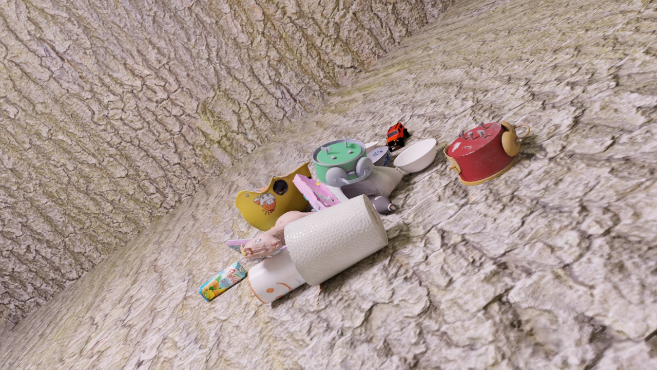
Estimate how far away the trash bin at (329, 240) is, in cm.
89.3
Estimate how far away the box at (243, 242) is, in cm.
122.1
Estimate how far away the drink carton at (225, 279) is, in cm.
121.0
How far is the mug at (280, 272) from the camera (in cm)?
96.5
